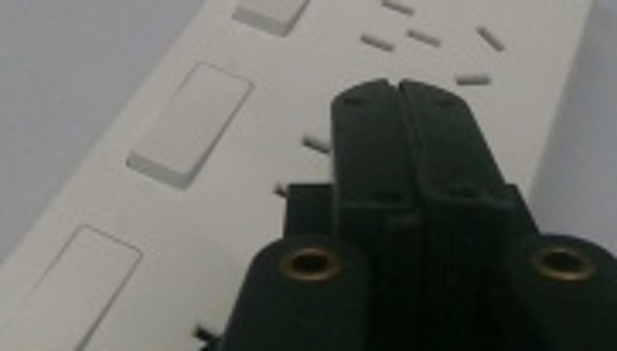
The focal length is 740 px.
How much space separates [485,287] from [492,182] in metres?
0.01

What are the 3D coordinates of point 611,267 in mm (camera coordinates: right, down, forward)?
(29, 9, 72)

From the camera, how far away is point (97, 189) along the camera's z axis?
0.484 ft

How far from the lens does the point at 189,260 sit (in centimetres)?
14.1

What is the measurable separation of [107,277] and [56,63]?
8.0cm

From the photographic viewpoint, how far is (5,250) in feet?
0.55

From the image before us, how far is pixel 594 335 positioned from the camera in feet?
0.21

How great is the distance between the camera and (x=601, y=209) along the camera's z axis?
183 millimetres

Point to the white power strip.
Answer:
(274, 182)

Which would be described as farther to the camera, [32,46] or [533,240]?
[32,46]

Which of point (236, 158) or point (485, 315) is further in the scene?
point (236, 158)

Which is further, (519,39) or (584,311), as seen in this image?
(519,39)

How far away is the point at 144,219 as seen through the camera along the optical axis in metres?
0.14

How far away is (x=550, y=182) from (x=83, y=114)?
4.67 inches

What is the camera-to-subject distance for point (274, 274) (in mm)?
73

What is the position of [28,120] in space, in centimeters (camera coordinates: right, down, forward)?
(-7.0, -1.4, 18.5)

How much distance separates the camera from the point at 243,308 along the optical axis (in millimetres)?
68

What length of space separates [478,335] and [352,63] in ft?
0.32
